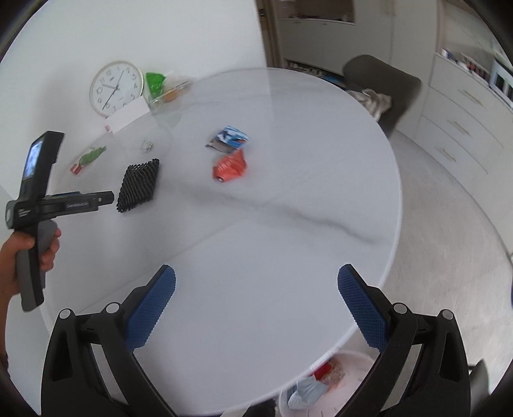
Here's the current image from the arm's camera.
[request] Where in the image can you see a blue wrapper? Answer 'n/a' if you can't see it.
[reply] [230, 137]
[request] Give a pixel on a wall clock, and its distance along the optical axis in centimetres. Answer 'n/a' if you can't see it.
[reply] [116, 87], 55cm
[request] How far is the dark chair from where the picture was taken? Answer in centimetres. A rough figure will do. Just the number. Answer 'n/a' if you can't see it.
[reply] 58
